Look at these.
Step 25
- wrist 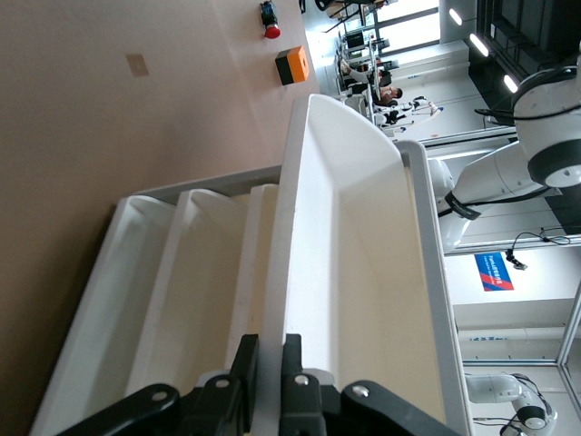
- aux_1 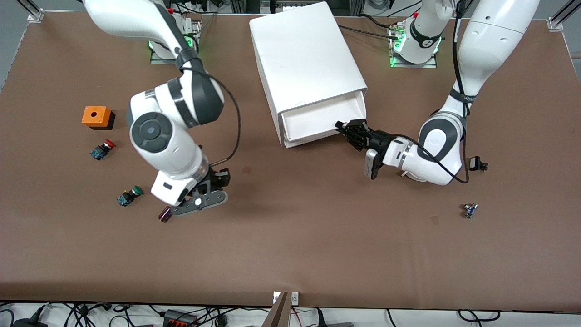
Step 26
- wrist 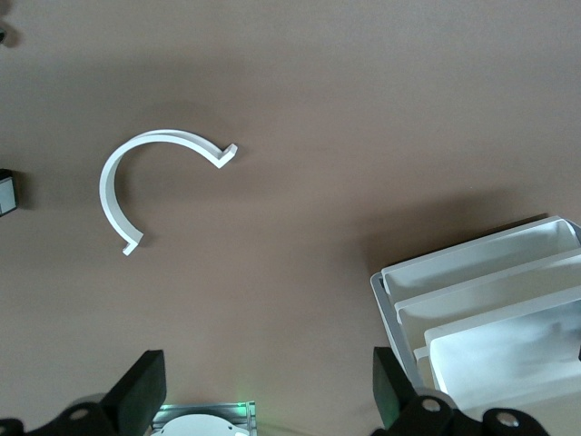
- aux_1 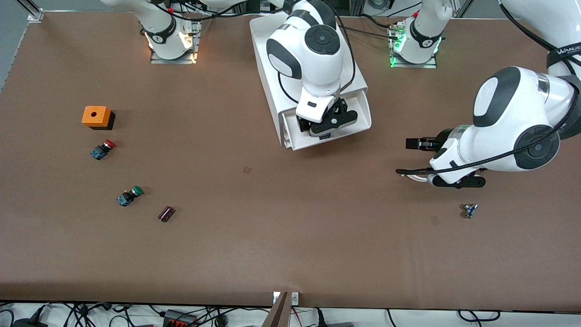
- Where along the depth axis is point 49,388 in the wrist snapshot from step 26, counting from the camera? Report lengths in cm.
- Roughly 58.4 centimeters.
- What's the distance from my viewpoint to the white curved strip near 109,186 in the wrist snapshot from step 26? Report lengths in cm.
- Roughly 40.5 centimeters.
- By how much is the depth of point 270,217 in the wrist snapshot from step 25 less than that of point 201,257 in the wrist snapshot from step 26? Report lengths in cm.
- 18.2 centimeters.
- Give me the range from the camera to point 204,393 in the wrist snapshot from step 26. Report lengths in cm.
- Roughly 61.5 centimeters.
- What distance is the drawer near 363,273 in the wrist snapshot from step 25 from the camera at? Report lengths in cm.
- Roughly 30.8 centimeters.
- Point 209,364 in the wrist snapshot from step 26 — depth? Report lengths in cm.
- Roughly 58.0 centimeters.
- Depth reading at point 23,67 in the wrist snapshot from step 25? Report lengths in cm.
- Roughly 27.2 centimeters.
